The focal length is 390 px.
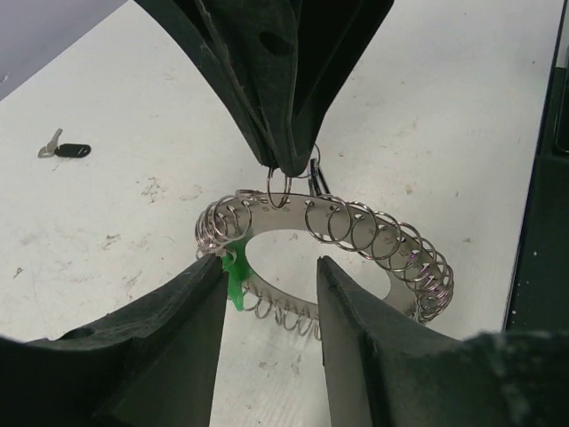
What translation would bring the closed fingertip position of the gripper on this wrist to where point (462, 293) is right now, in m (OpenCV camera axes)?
(0.147, 0.044, 0.152)

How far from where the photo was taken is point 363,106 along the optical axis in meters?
0.447

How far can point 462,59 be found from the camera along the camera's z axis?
1.557ft

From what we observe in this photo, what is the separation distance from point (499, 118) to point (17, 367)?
1.518 feet

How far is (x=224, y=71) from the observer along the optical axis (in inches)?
4.53

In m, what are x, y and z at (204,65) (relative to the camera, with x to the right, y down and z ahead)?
(-0.025, -0.046, 0.119)

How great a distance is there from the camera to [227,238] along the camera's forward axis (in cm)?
19.0

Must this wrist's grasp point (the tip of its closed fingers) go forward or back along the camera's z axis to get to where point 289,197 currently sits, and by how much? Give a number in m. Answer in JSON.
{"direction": "forward", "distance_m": 0.025}

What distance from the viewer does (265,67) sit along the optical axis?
105mm

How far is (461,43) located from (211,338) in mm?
519

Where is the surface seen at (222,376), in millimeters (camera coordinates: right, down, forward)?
(-47, 123, 288)

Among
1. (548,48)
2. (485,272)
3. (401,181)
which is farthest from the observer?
(548,48)

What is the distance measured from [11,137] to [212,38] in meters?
0.533

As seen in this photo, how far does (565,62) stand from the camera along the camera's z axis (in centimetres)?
44.6

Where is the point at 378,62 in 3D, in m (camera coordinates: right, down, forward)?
(0.120, -0.193, 0.494)

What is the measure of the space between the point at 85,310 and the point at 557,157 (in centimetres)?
46.0

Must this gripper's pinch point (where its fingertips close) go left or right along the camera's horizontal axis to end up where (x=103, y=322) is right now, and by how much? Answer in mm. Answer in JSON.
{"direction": "left", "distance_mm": 33}

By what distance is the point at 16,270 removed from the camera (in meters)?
0.376

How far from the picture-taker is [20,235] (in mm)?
403

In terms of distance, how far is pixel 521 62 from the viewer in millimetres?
455

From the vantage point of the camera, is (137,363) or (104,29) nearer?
(137,363)

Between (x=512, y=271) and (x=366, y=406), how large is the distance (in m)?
0.303

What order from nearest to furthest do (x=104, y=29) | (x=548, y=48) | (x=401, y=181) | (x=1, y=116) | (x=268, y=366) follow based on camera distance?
(x=268, y=366) → (x=401, y=181) → (x=548, y=48) → (x=1, y=116) → (x=104, y=29)

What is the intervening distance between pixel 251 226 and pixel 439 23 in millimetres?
487

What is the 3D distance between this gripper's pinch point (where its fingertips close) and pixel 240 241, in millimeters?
50

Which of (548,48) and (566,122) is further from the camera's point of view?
(548,48)

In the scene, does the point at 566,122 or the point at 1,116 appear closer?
the point at 566,122
